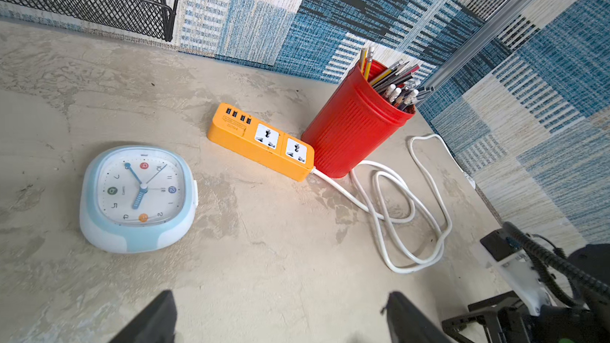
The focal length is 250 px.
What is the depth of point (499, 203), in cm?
69.4
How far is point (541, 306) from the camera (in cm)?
28.6
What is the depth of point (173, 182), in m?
0.253
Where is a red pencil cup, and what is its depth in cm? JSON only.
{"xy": [356, 120], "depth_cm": 34.8}
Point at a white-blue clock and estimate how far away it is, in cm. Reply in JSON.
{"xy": [139, 186], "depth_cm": 23.2}
